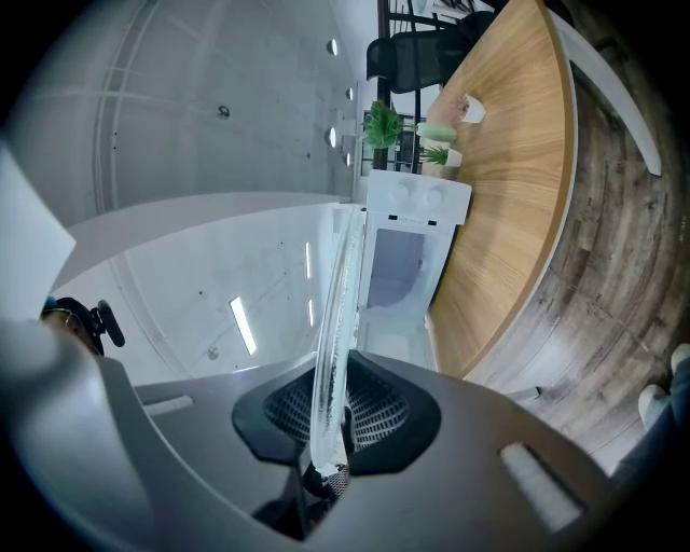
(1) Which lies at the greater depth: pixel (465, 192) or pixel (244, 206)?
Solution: pixel (244, 206)
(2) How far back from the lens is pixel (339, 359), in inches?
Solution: 3.6 in
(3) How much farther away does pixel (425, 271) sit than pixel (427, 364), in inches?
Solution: 5.0 in
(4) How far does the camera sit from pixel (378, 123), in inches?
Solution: 12.7 in
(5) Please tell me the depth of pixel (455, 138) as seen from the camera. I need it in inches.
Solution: 13.6 in
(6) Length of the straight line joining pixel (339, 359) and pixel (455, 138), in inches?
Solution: 24.5 in
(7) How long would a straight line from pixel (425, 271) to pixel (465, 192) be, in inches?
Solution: 10.8 in
